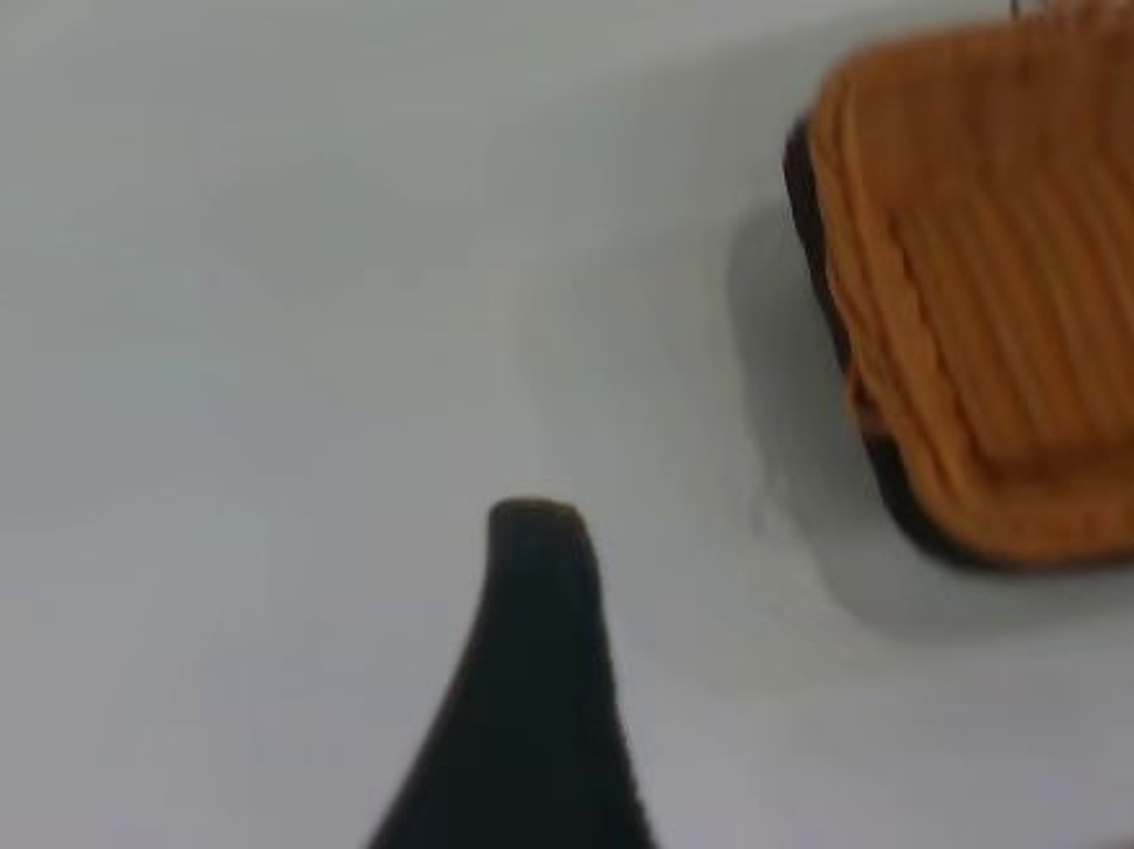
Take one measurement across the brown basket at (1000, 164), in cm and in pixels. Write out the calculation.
Physical span ≈ 20.5 cm
Edge pixels: (1000, 24), (1000, 562)
Apparent span = 562 - 24 = 538 px
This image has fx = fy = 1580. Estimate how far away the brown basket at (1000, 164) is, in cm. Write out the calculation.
Distance = focal length · physical span / apparent span = 1580 · 20.5 / 538 = 60.2 cm
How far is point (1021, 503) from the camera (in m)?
0.564
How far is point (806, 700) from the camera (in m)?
0.614
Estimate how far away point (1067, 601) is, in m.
0.629
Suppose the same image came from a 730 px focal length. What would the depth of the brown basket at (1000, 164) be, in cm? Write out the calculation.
Distance = focal length · physical span / apparent span = 730 · 20.5 / 538 = 27.8 cm
